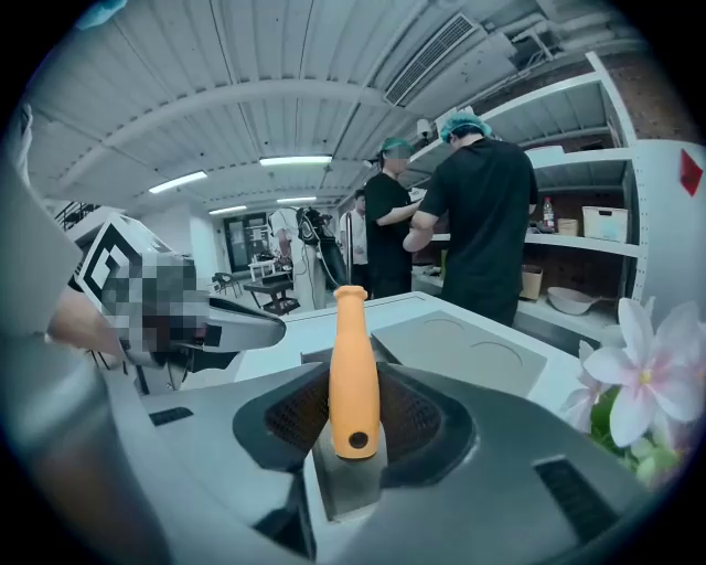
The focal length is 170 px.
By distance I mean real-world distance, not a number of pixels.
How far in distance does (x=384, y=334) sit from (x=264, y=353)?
0.873 feet

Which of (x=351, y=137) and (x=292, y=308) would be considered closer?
(x=292, y=308)

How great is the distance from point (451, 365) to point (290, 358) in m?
0.293

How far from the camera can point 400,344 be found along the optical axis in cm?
25.6

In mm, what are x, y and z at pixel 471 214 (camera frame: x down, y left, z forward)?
(-254, -444, 532)

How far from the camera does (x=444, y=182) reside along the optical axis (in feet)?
1.893

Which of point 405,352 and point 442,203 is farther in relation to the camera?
point 442,203

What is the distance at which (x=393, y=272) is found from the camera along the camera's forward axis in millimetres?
1030

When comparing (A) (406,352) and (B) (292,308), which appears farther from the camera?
(B) (292,308)

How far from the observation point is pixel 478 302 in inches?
21.47

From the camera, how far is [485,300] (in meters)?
0.524

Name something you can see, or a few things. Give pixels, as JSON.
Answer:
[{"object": "handle", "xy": [354, 373]}]

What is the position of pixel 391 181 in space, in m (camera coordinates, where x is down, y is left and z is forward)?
(-0.653, -0.239, 0.981)

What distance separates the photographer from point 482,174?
0.456m

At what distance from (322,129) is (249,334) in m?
3.125

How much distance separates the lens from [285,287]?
1.652 m

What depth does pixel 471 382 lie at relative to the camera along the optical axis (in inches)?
6.23

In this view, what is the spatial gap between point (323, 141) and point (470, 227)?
305.7cm
